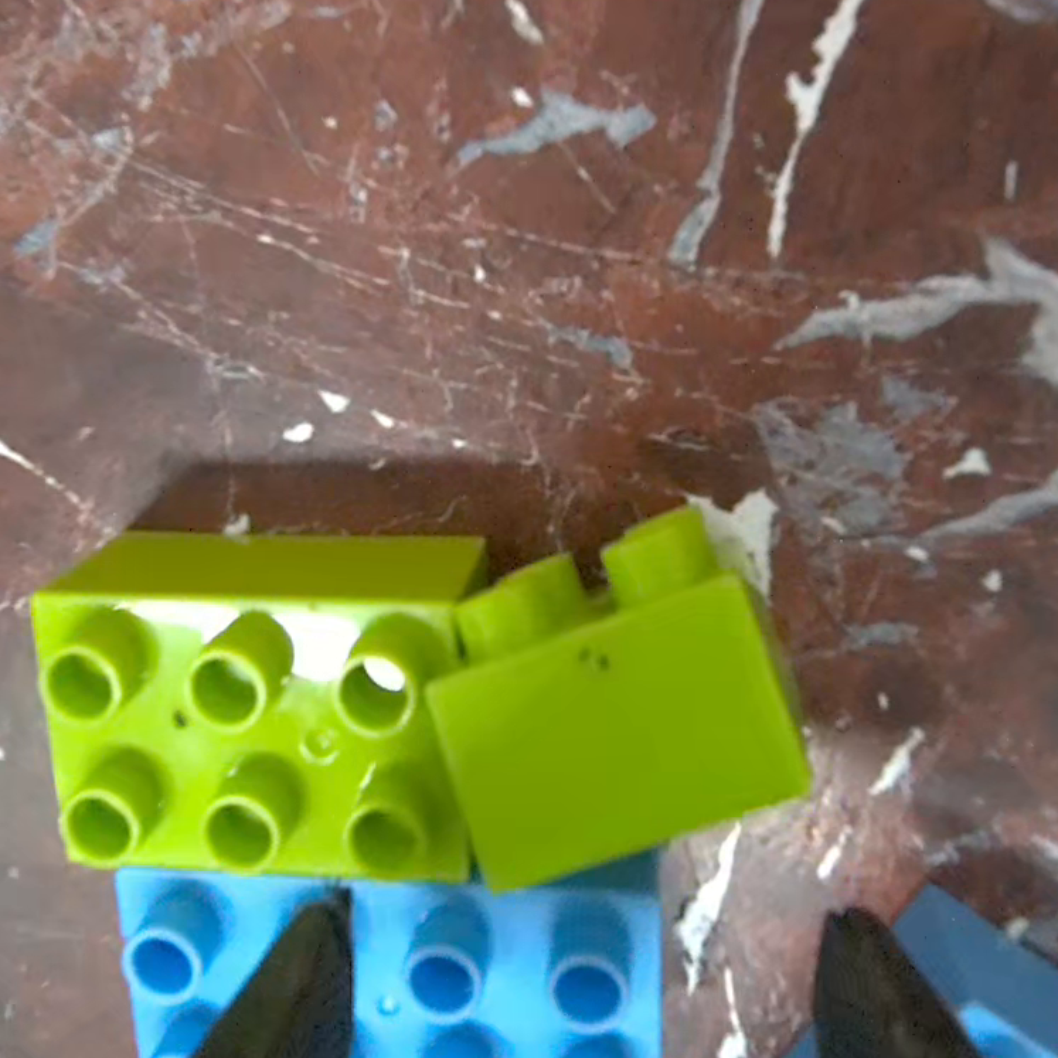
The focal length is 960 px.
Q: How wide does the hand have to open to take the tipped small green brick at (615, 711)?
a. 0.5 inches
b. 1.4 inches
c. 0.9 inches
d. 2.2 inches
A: b
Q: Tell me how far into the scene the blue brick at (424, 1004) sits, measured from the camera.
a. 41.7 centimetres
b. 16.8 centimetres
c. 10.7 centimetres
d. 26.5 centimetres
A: c
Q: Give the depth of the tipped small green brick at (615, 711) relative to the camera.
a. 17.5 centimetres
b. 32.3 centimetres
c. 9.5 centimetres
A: c
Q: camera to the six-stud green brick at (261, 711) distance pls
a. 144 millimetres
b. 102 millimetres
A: b
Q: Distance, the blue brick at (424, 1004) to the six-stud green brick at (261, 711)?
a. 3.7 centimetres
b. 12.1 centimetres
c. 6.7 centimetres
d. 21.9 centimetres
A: a
